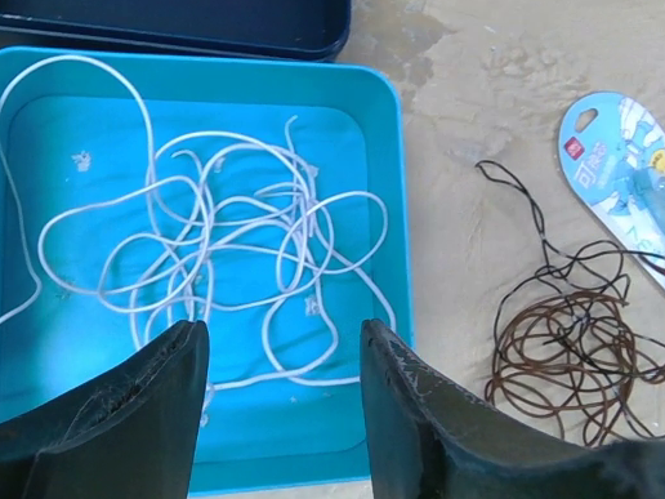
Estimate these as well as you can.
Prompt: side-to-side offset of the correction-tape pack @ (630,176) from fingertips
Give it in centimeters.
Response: 20.9 centimeters right

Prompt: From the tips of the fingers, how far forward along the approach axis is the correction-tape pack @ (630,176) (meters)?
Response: about 0.181 meters

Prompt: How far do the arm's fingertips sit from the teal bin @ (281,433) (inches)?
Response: about 5.9 inches

